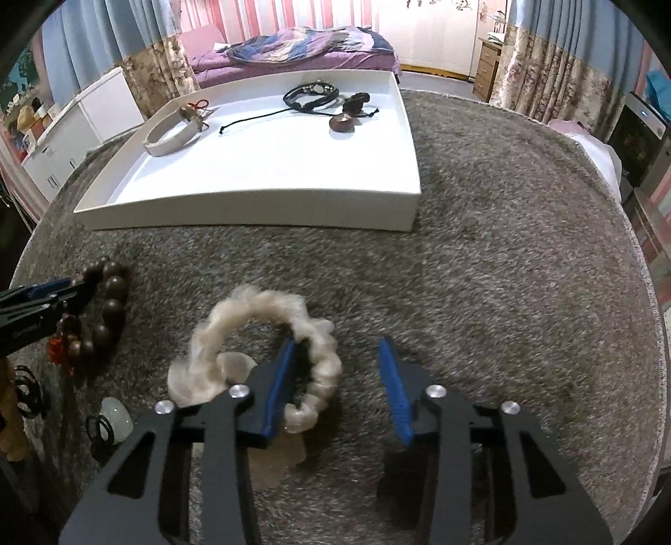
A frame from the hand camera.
the point at (330, 489) range from camera: 9 centimeters
the point at (161, 203) z distance from camera: 15 centimeters
straight-line distance the point at (343, 62) to the point at (397, 128): 189 centimeters
depth at the point at (407, 134): 17 centimeters
